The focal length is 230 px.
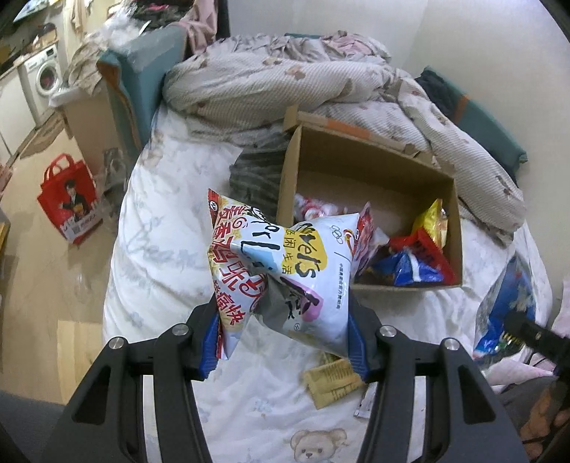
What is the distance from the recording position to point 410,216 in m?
0.38

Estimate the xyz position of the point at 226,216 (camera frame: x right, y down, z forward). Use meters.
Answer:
(-0.027, -0.007, 0.104)

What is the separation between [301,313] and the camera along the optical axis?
0.283 ft

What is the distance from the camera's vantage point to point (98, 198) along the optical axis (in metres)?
0.64

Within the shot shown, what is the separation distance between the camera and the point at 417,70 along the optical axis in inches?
44.99

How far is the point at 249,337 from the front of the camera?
257 millimetres

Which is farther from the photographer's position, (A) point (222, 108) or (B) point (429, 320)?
(A) point (222, 108)

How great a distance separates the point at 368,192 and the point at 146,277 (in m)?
0.37

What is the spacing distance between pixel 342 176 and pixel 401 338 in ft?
1.06

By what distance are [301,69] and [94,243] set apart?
3.122ft

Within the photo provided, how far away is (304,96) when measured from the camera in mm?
419

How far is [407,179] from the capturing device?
0.34 m

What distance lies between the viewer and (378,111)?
529mm

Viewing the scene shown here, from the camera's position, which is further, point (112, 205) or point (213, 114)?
point (112, 205)

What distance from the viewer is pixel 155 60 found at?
35.0 cm

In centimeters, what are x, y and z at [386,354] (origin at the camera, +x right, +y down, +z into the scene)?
(3.5, 4.3, 6.6)

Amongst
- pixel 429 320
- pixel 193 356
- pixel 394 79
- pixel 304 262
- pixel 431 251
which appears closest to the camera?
pixel 193 356

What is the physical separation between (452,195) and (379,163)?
14.6cm

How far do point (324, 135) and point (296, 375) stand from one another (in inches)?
11.76

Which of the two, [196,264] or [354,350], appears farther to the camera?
[196,264]

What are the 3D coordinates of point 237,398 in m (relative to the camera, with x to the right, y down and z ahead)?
(-0.055, 0.194, 0.209)

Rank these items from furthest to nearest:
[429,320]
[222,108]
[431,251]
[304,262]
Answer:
[222,108], [429,320], [431,251], [304,262]

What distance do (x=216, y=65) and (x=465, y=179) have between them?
0.67 meters
